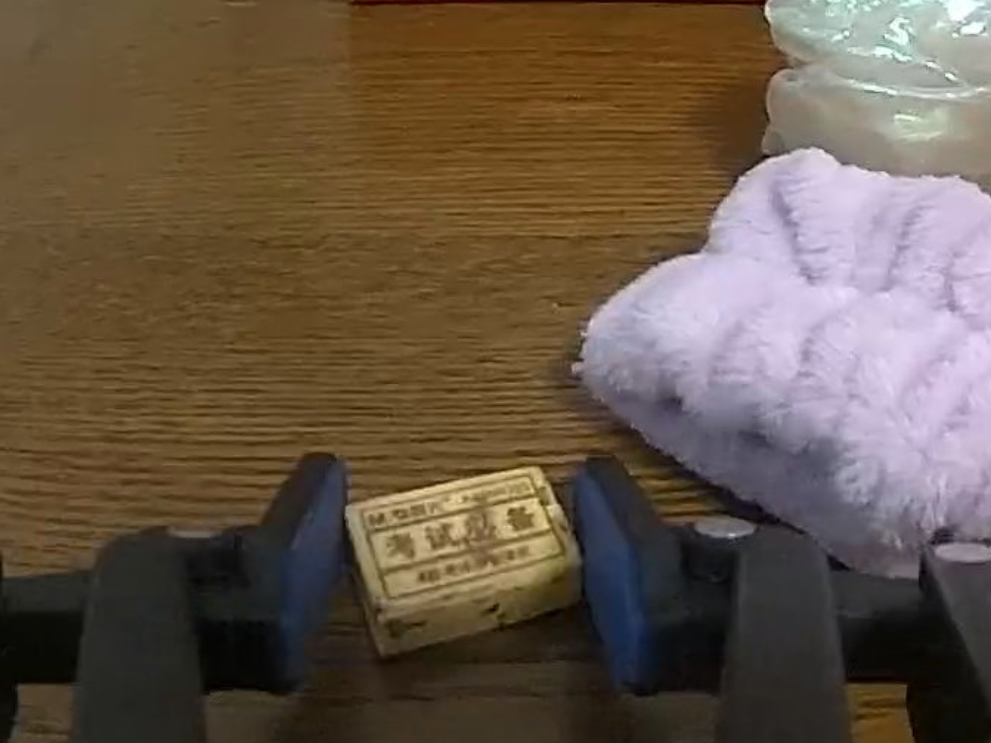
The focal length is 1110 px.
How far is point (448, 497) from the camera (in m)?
0.15
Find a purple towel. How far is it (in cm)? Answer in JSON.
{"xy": [931, 370], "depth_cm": 13.4}
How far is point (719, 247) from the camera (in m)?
0.18
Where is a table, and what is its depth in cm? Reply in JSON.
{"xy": [58, 172], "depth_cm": 25.8}
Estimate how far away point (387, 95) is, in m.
0.28
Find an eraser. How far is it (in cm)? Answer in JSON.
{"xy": [465, 562], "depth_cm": 14.3}
